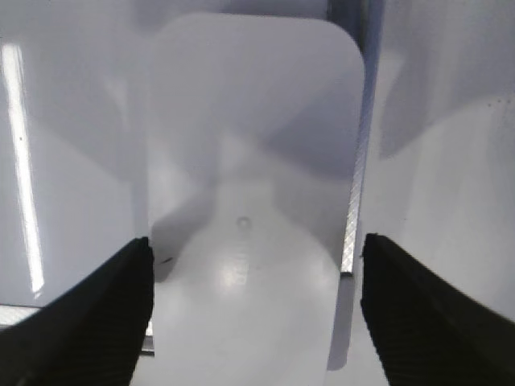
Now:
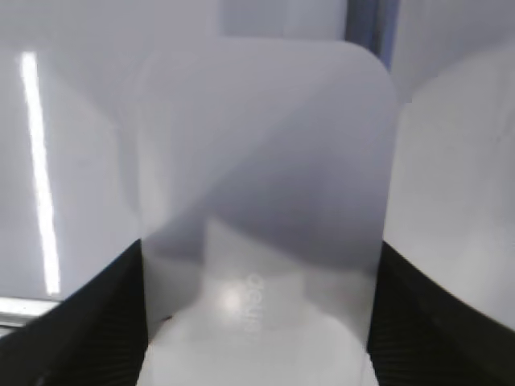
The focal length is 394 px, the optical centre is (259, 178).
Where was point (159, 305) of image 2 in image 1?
moved
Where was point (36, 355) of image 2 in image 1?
on the gripper
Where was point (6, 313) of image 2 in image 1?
out of view
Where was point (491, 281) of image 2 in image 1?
[499, 271]
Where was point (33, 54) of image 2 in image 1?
out of view
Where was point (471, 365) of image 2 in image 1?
on the gripper
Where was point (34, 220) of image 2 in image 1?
out of view
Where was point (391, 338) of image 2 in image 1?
on the gripper
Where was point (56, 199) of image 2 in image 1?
out of view
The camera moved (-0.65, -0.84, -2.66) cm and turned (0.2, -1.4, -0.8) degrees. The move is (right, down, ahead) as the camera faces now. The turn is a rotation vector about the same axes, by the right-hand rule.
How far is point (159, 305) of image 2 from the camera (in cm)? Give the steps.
In image 1: it moved, so can't triangulate
Depth by eye ~ 10.3 cm
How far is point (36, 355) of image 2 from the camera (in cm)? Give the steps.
In image 1: it moves with the camera, so can't triangulate
Depth by eye ~ 6.4 cm
